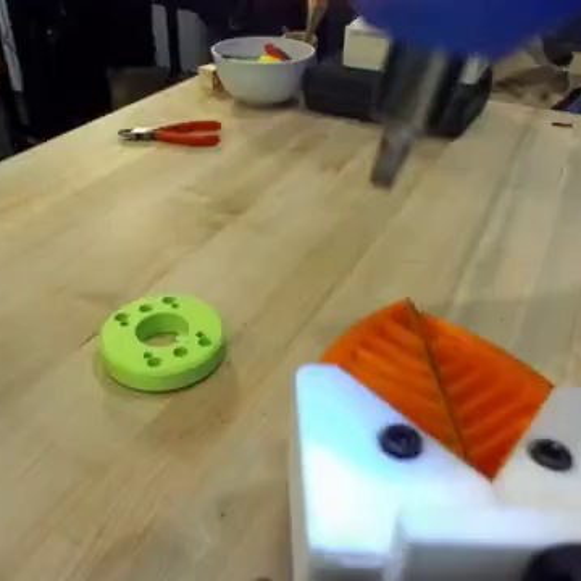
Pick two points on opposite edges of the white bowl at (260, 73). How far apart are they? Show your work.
Physical size ≈ 12.4 cm
Opposite edges: (217, 71), (304, 71)
Apparent size = 304 − 217 = 87 px
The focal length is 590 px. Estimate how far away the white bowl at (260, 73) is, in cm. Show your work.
Distance = focal length × physical size / apparent size = 590 × 12.4 / 87 = 84.1 cm
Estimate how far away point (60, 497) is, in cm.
33.1
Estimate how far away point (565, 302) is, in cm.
48.5
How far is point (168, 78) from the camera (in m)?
2.61
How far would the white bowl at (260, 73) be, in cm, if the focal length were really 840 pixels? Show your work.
Distance = focal length × physical size / apparent size = 840 × 12.4 / 87 = 119.7 cm
